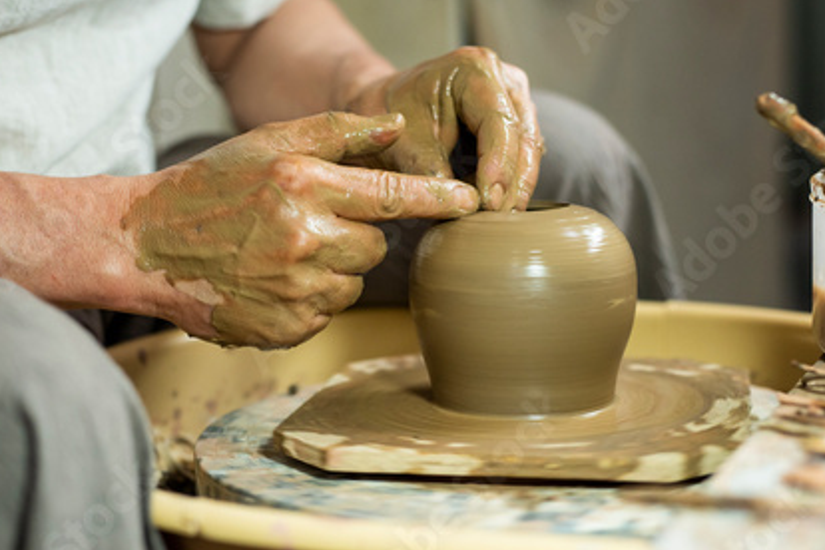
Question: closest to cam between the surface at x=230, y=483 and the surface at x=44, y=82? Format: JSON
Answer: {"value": "surface at x=230, y=483"}

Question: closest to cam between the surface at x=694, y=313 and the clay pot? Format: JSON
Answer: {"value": "clay pot"}

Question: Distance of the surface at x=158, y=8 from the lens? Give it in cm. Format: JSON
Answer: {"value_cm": 121.0}

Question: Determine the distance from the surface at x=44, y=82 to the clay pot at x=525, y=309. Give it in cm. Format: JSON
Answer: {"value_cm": 35.8}

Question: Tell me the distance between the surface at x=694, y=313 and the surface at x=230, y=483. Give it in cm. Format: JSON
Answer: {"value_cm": 39.8}

